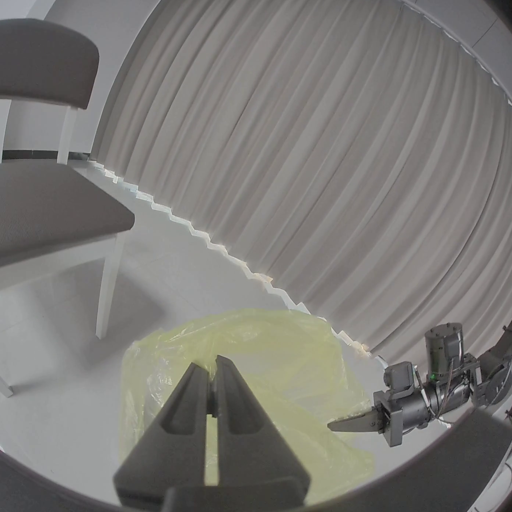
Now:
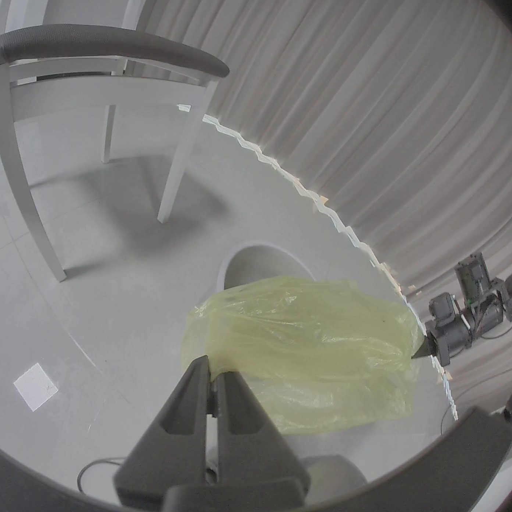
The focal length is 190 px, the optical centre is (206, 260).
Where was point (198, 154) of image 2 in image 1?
[145, 252]
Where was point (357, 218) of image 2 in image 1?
[308, 293]
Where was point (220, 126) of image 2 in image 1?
[172, 215]
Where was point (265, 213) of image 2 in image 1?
[208, 310]
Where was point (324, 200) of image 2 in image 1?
[271, 280]
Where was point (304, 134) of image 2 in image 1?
[248, 221]
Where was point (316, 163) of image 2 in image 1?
[261, 247]
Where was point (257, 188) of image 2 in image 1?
[202, 282]
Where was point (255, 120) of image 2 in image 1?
[204, 208]
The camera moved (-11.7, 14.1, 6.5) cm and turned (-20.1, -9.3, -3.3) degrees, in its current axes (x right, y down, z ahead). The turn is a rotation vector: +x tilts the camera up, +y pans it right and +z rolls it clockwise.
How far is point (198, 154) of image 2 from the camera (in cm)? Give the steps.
In image 1: (145, 252)
Lens distortion: too large to triangulate
Depth by eye ≈ 92.4 cm
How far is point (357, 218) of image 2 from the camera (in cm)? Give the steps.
In image 1: (308, 293)
Lens distortion: too large to triangulate
Depth by eye ≈ 109.8 cm
